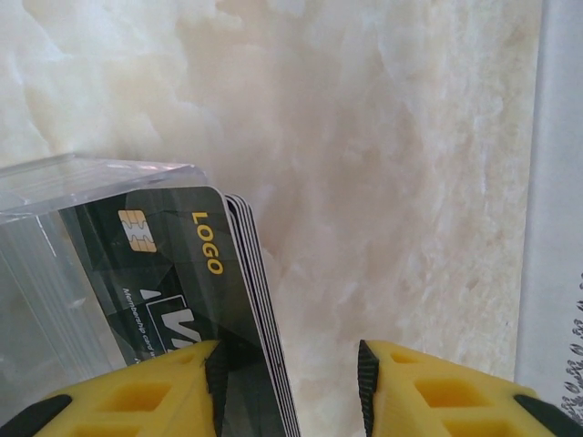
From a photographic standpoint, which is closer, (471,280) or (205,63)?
(205,63)

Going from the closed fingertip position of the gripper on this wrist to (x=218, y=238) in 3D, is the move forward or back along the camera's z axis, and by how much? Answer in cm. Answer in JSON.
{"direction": "back", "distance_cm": 1.7}

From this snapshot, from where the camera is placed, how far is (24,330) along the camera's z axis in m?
0.13

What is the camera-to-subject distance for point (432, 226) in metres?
0.25

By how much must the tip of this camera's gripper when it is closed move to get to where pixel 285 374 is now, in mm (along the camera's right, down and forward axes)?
(-2, 6, 4)

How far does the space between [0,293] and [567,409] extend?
1.830 feet

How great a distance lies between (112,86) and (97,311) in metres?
0.09

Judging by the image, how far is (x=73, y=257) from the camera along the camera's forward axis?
129 mm

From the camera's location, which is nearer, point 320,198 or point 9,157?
point 9,157

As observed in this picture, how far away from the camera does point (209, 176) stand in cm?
15.0

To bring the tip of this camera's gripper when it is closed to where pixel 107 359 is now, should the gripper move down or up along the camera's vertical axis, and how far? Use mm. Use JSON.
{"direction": "down", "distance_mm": 21}

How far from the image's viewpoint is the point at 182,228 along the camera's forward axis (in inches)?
3.04

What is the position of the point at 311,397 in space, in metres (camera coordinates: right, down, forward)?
(0.013, 0.109, 0.223)

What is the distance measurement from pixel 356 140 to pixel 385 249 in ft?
0.25

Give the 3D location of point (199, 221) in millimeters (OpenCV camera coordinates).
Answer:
(-20, 0, 76)

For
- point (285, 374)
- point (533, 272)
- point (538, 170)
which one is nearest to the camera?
point (285, 374)

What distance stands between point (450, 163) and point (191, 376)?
224 millimetres

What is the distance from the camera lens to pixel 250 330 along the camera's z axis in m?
0.09

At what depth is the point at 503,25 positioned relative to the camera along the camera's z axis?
0.773 feet

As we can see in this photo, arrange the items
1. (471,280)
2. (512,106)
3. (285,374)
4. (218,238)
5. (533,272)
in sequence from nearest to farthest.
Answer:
(218,238)
(285,374)
(512,106)
(471,280)
(533,272)

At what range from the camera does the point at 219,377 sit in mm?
86

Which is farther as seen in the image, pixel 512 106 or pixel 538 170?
pixel 538 170

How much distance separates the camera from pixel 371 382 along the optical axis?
0.272ft

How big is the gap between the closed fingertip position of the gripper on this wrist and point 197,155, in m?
0.09

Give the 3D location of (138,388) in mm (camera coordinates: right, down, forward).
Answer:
(-31, 33, 71)

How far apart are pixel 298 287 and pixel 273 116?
8.9cm

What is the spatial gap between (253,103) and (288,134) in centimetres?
2.2
